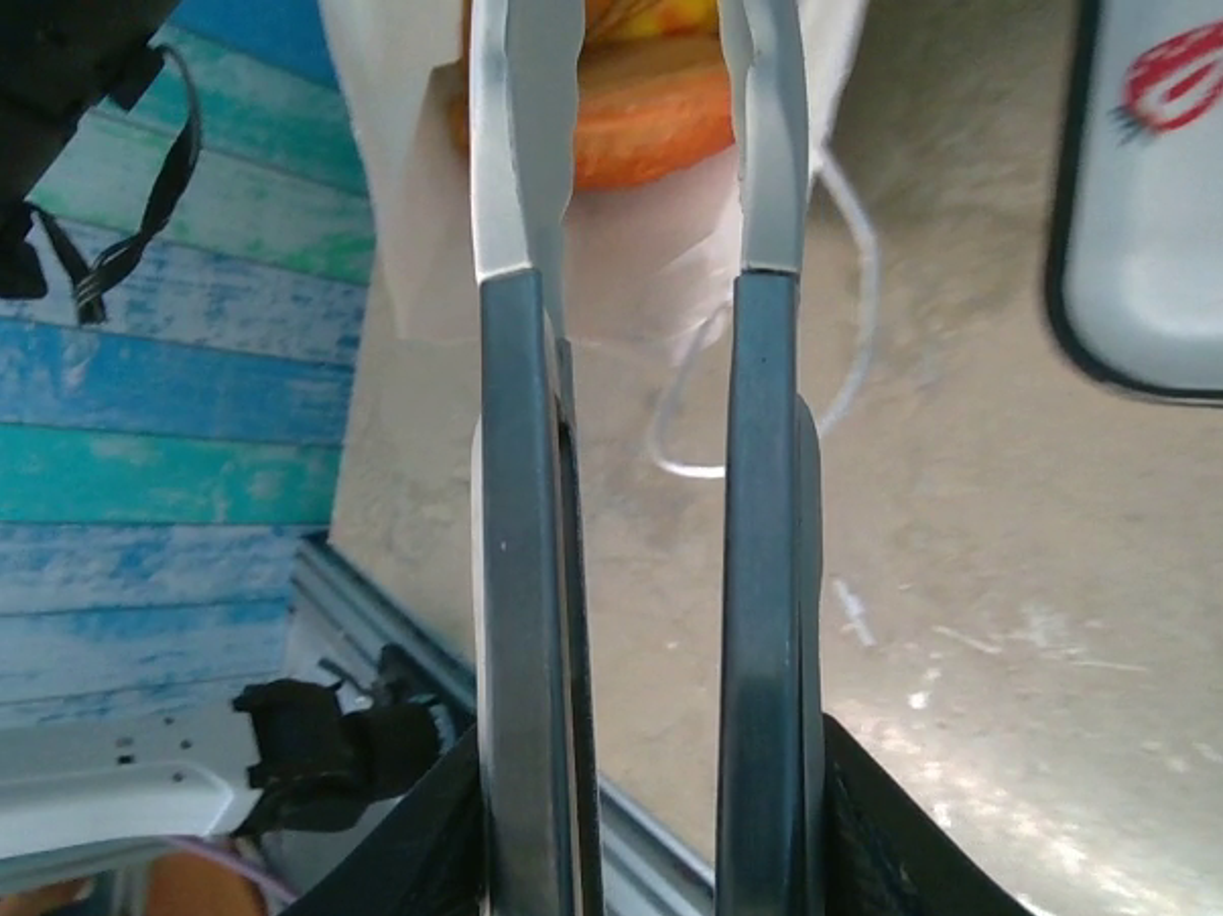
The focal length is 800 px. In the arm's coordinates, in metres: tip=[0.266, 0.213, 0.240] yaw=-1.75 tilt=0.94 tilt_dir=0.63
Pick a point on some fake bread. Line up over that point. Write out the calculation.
Fake bread: pixel (642, 112)
Where the gripper would land: (1164, 631)
Gap right in the image ≈ -0.137 m
Gap up in the image ≈ 0.199 m
Image right, in the arm's axes = (cos(yaw), sin(yaw)) = (cos(-1.75), sin(-1.75)) = (-0.178, -0.984)
Image up, in the arm's axes = (-sin(yaw), cos(yaw)) = (0.984, -0.178)
Move = gap right · image right + gap up · image up = -0.137 · (-0.178, -0.984) + 0.199 · (0.984, -0.178) = (0.220, 0.099) m
New position = tip + move = (0.266, 0.213) + (0.220, 0.099) = (0.486, 0.312) m
Length of the move = √(0.220² + 0.099²) = 0.241 m
Lined up already (within 0.02 m)? 0.241 ≥ 0.02, so no
